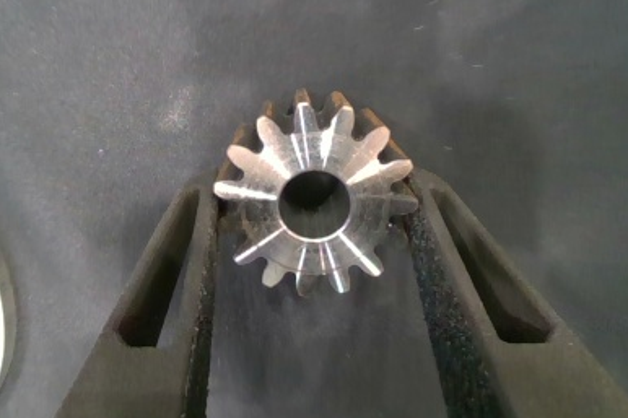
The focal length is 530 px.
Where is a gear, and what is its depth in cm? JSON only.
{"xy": [306, 158], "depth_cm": 10.7}
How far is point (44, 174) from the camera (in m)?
0.14
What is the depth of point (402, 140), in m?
0.13
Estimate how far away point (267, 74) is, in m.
0.13
